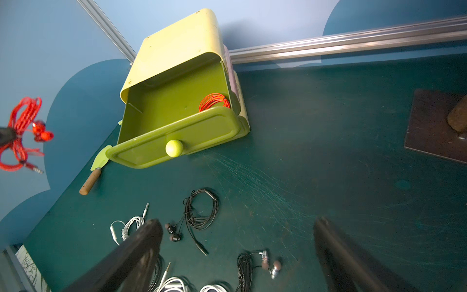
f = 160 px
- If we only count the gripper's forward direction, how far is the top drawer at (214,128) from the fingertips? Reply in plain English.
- 151 mm or so.
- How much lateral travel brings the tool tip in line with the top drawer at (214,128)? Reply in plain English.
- Roughly 28 mm left.
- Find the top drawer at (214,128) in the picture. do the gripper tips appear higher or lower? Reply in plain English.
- In the picture, the gripper tips appear lower than the top drawer at (214,128).
